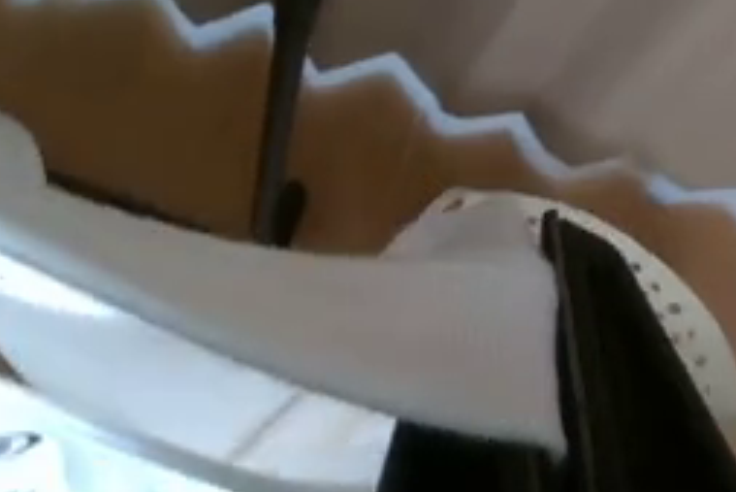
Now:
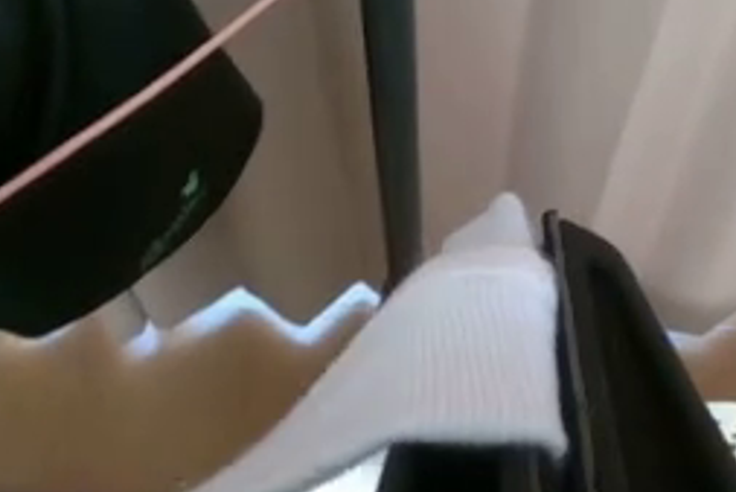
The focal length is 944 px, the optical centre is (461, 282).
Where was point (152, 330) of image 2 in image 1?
out of view
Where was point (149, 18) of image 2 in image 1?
out of view
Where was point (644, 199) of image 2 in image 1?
[567, 2]
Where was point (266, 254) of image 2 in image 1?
out of view
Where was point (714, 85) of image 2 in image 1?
out of view
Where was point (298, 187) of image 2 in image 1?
out of view
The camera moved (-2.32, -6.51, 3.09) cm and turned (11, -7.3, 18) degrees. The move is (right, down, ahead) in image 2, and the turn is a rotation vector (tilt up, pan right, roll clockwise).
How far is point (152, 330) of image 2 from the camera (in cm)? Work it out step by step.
Match in image 1: out of view, so can't triangulate
Depth by eye ≈ 142.8 cm
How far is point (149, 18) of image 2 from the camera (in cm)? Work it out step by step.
Match in image 1: out of view, so can't triangulate
Depth by eye ≈ 62.0 cm
